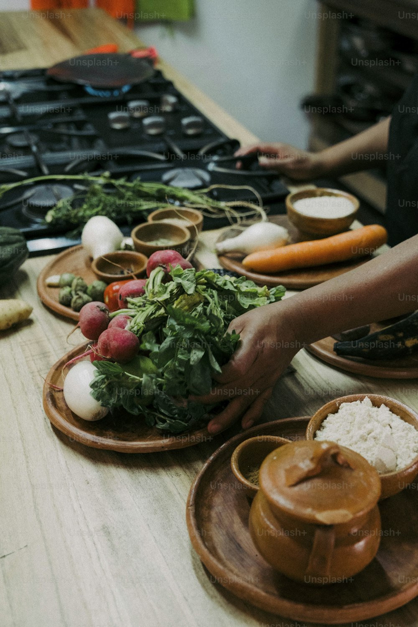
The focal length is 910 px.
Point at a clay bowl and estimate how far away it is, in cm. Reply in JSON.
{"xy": [319, 223], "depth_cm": 138.3}
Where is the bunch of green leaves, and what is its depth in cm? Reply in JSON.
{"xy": [180, 343], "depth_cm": 101.5}
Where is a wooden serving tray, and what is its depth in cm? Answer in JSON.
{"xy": [110, 425], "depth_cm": 107.8}
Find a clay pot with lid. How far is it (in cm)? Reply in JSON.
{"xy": [317, 511], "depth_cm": 85.1}
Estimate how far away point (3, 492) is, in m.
1.01
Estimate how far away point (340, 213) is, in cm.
139.9
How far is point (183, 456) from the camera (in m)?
1.06
